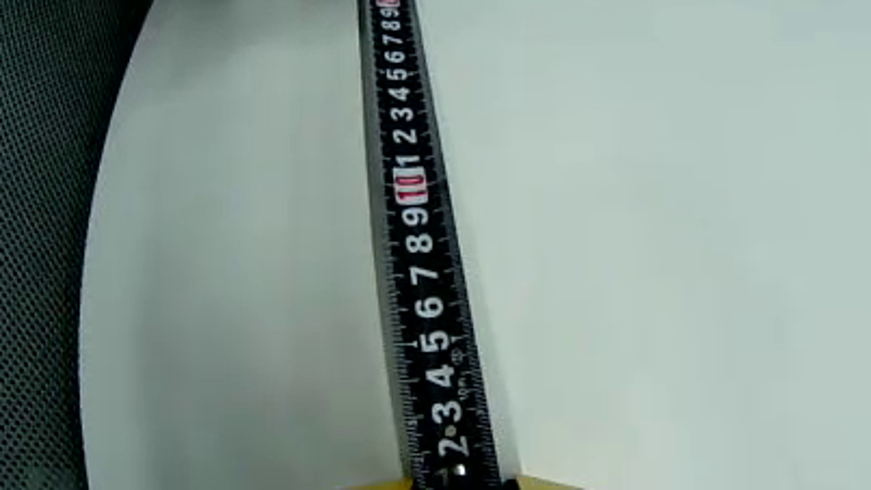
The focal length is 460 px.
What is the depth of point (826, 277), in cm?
14.2
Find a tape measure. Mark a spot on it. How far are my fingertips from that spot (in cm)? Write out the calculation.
Where the fingertips would meet: pixel (465, 474), depth ≈ 12.5 cm
Tape measure: pixel (431, 344), depth ≈ 12.7 cm
Forward = object depth − fingertip depth = 12.7 − 12.5 = 0.2 cm
Right of the fingertips ≈ -1.0 cm
Down from the fingertips ≈ -4.0 cm
Total distance = √(forward² + right² + down²) = √(0.2² + (-1.0)² + (-4.0)²) = 4.1 cm
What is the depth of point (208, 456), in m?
0.131
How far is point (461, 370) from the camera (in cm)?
12.5
